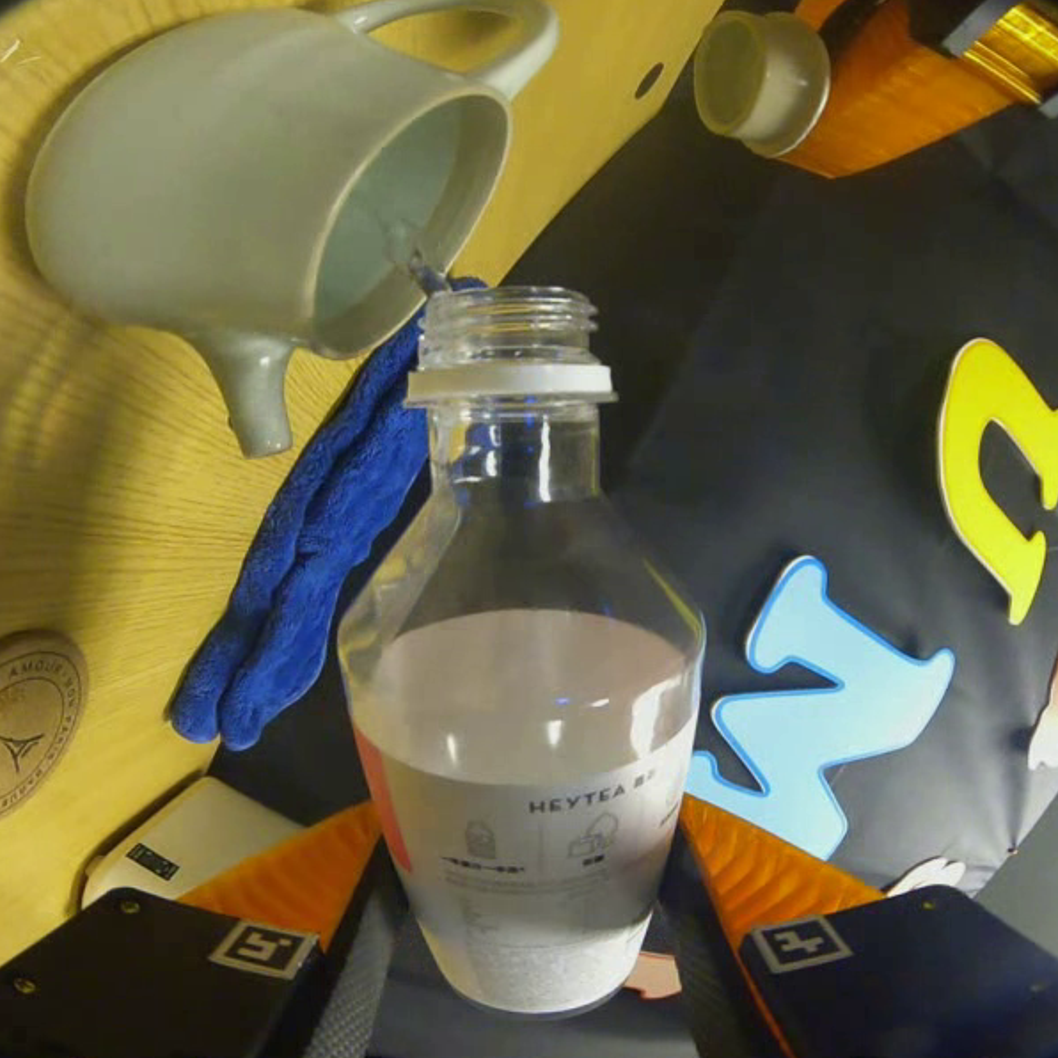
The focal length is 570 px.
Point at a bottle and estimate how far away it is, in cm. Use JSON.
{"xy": [519, 639], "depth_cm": 7.8}
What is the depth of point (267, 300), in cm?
6.9
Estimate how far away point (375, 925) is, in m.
0.083
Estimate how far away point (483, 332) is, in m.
0.080
